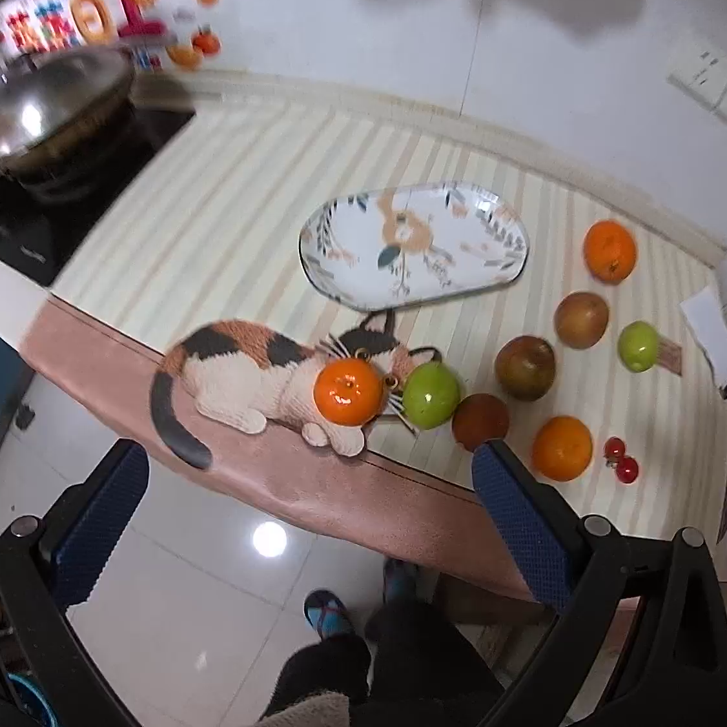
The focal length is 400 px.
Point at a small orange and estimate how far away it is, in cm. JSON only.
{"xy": [348, 392], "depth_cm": 34.1}
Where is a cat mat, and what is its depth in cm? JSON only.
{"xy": [241, 379], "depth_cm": 40.0}
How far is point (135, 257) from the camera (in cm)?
48.2
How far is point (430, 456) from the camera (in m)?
0.35
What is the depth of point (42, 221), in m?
0.53
